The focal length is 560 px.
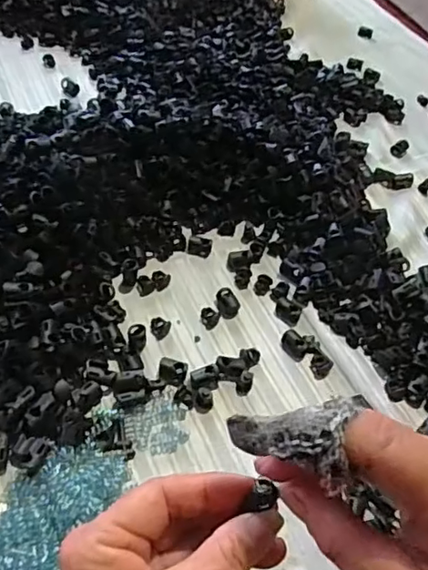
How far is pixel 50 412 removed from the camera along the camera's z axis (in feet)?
1.08

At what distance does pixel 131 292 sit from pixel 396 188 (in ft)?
0.95

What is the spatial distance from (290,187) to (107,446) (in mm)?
272

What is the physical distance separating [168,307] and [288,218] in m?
0.14

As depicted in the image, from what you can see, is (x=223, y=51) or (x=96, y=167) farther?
(x=223, y=51)

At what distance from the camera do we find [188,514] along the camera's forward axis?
240 mm

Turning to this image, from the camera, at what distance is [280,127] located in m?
0.52

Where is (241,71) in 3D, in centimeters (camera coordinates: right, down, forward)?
(2.9, -22.9, 60.0)

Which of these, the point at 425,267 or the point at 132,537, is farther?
the point at 425,267

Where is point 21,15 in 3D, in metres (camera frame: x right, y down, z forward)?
(-0.225, -0.315, 0.643)

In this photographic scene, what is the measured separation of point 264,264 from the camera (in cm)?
45.7

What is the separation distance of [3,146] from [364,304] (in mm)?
308

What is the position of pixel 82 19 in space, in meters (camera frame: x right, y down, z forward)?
(-0.152, -0.306, 0.639)

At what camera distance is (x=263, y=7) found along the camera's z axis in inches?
29.35

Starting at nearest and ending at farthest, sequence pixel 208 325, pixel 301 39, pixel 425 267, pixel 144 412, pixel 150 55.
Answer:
pixel 144 412
pixel 208 325
pixel 425 267
pixel 150 55
pixel 301 39

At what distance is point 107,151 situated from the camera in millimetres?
449

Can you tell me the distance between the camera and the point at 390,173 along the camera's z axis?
54.9 cm

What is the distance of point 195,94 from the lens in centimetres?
57.2

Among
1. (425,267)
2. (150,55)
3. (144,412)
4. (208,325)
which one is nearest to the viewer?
(144,412)

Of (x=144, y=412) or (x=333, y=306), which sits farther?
(x=333, y=306)

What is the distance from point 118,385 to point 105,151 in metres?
0.20

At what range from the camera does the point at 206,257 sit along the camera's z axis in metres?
0.46

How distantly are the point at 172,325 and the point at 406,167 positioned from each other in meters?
0.31
